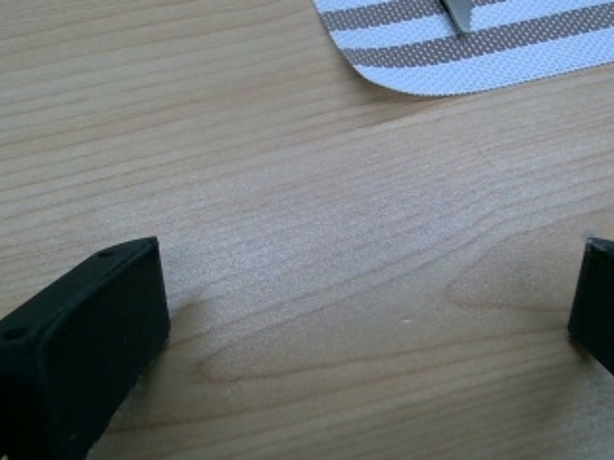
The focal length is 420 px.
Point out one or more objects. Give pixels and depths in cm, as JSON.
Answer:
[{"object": "striped placemat", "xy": [532, 48], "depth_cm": 13.2}]

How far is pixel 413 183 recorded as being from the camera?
0.366 feet

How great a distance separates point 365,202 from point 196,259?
4.6cm

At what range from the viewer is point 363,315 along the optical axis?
97mm

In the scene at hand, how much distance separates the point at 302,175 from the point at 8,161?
83 millimetres

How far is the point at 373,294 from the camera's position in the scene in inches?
3.88

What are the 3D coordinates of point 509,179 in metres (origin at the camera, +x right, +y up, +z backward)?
(0.055, 0.014, -0.111)

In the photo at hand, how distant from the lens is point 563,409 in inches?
3.36

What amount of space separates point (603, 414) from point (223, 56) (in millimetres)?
141

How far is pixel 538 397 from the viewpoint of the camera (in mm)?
87

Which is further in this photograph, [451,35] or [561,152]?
[451,35]

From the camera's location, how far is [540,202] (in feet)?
0.353

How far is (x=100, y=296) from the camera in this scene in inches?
2.61

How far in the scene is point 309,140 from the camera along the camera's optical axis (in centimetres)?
11.9

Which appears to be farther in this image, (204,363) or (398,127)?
(398,127)

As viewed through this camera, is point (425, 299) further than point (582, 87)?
No

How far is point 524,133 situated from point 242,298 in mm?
92

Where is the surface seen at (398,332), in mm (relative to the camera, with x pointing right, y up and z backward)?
(21, -24, -94)
